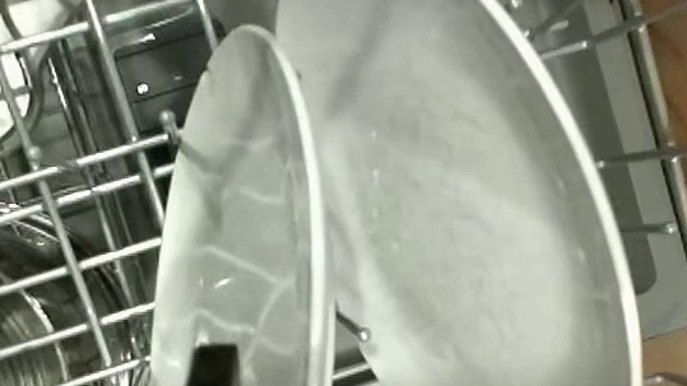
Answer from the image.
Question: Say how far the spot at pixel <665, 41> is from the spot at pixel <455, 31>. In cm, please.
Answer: 86.1 centimetres

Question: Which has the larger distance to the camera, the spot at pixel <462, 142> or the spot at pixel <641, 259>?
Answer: the spot at pixel <641, 259>

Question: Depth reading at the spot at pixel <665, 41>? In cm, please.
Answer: 104.1 centimetres

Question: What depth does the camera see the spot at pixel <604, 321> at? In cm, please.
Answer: 23.1 centimetres

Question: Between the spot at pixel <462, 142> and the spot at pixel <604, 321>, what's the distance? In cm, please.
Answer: 7.1 centimetres

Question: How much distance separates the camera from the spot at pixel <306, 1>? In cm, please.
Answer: 31.7 centimetres

